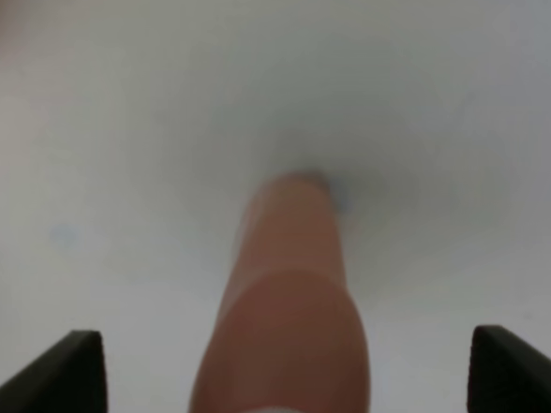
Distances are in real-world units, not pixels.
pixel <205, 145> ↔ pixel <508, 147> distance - 10.1 cm
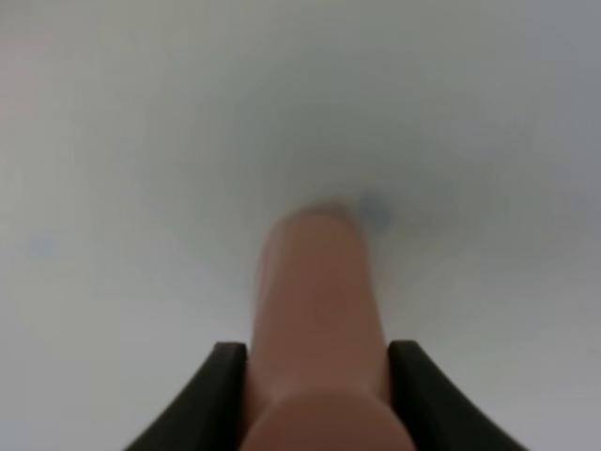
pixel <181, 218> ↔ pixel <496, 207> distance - 9.0 cm
